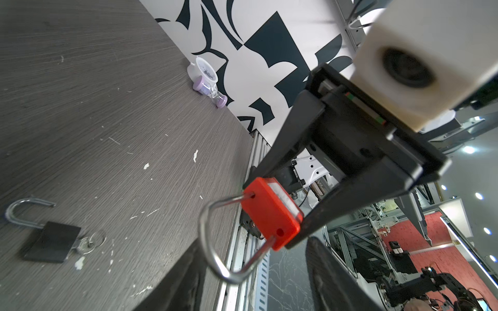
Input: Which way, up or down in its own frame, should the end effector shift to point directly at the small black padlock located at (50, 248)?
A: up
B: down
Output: B
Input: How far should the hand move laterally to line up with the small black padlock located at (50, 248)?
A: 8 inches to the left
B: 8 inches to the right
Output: A
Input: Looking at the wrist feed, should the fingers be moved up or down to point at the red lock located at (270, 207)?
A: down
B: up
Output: B
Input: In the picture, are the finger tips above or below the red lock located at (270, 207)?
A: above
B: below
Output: B
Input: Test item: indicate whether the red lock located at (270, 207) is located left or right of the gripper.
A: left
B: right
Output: B
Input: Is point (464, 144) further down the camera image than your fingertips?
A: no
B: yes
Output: A
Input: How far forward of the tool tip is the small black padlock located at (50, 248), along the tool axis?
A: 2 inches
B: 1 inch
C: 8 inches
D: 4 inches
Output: A
